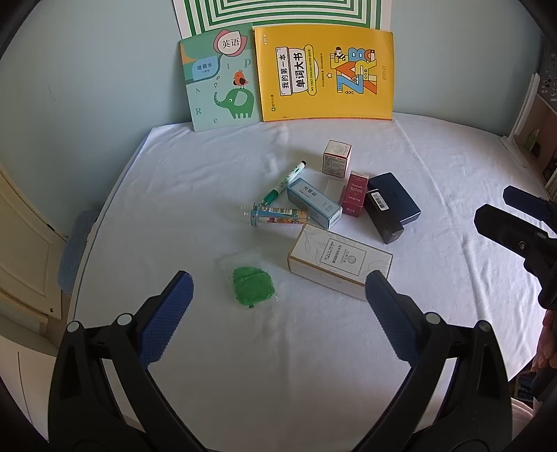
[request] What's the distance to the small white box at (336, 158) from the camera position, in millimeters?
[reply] 309
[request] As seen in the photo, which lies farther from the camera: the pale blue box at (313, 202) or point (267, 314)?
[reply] pale blue box at (313, 202)
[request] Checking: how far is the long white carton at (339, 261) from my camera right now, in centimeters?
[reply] 20.8
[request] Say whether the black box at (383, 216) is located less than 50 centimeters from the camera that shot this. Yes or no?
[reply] yes
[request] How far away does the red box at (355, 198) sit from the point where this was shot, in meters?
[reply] 0.278
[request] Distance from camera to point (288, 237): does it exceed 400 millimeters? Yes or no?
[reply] no
